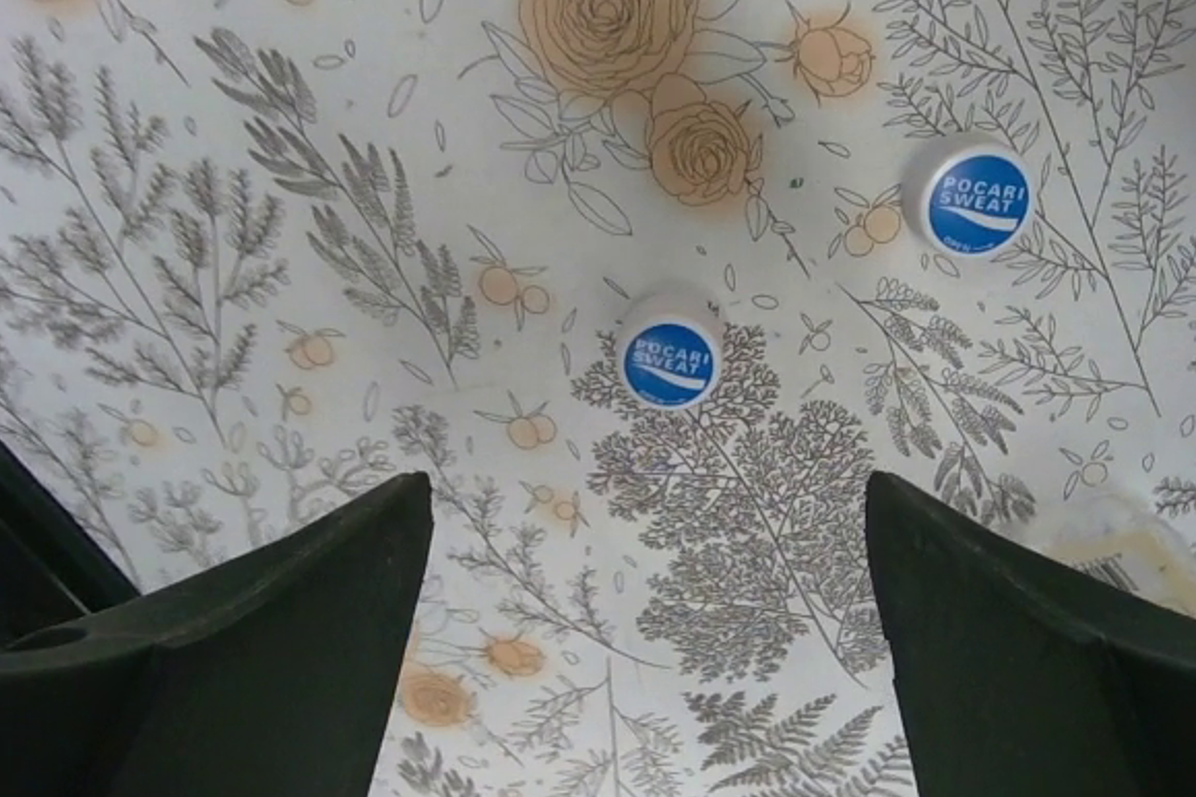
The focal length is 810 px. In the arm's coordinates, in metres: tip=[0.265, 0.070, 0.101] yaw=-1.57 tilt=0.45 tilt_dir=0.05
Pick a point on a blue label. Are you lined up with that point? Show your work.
Blue label: pixel (980, 195)
Where the gripper would land: (657, 340)
Gap right in the image ≈ 0.079 m
Gap up in the image ≈ 0.039 m
Image right, in the arm's axes = (cos(yaw), sin(yaw)) = (cos(-1.57), sin(-1.57)) = (0.001, -1.000)
Image up, in the arm's axes = (-sin(yaw), cos(yaw)) = (1.000, 0.001)
Move = gap right · image right + gap up · image up = 0.079 · (0.001, -1.000) + 0.039 · (1.000, 0.001) = (0.039, -0.079) m
New position = tip + move = (0.265, 0.070) + (0.039, -0.079) = (0.304, -0.009) m
Distance to move = √(0.039² + (-0.079)²) = 0.088 m
Lined up (within 0.02 m)? 0.088 ≥ 0.02, so no
